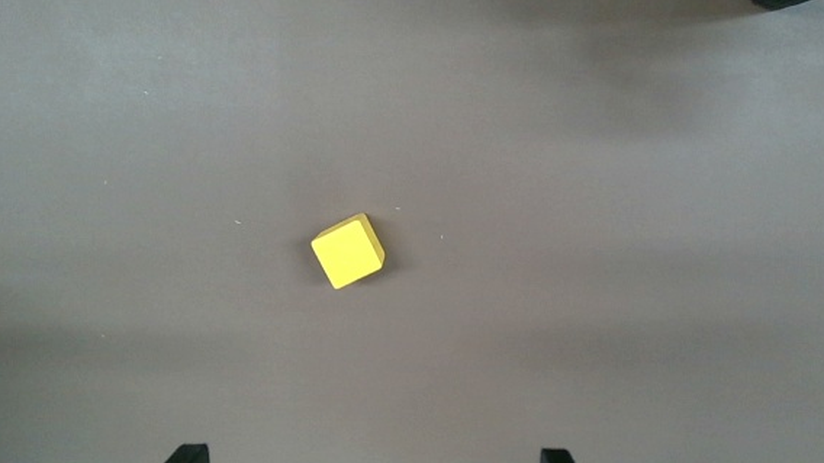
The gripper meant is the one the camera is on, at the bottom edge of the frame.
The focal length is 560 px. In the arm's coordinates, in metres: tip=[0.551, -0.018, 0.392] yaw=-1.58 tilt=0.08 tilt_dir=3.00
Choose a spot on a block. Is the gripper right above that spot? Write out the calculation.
Block: at (348, 254)
Where the gripper would land: (405, 242)
Offset right in the picture ~ -0.050 m
Offset up in the picture ~ -0.001 m
Picture right, in the arm's axes = (cos(yaw), sin(yaw)) = (cos(-1.58), sin(-1.58)) = (-0.009, -1.000)
Picture up, in the arm's axes = (-sin(yaw), cos(yaw)) = (1.000, -0.009)
Move = offset right * picture right + offset up * picture up = -0.050 * (-0.009, -1.000) + (-0.001) * (1.000, -0.009) = (-0.001, 0.050) m
Goal = tip + move = (0.551, -0.018) + (-0.001, 0.050) = (0.550, 0.032) m
Length of the move = sqrt((-0.001)**2 + 0.050**2) = 0.050 m
Lined up (within 0.02 m)? 0.050 >= 0.02, so no
